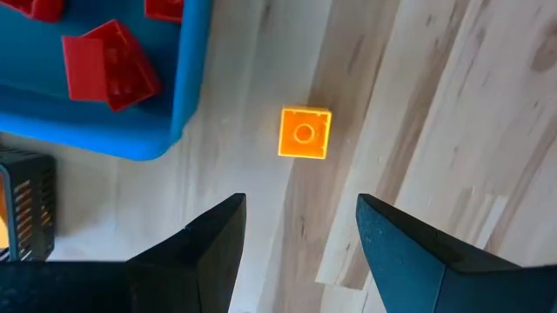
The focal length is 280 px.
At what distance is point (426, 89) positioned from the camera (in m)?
0.20

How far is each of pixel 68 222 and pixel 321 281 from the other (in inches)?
8.88

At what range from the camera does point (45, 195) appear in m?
0.21

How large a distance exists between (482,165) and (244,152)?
0.19 metres

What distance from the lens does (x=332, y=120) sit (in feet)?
0.69

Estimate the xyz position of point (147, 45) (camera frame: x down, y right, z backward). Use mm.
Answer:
(-79, -92, -195)

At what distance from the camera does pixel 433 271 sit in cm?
6.1

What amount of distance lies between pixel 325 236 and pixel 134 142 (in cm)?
16.4

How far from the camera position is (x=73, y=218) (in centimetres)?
23.7

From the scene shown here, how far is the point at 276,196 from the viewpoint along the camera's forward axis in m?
0.23

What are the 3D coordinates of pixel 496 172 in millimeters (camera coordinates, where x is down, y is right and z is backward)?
(11, 171, -221)

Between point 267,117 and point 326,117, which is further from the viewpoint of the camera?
point 267,117

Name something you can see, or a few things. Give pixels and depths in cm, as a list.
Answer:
- orange block (304, 133): 19.2 cm

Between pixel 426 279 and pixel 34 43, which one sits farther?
pixel 34 43

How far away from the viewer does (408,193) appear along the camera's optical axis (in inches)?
8.92

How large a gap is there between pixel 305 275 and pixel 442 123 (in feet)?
0.55

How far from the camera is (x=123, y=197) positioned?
0.758ft
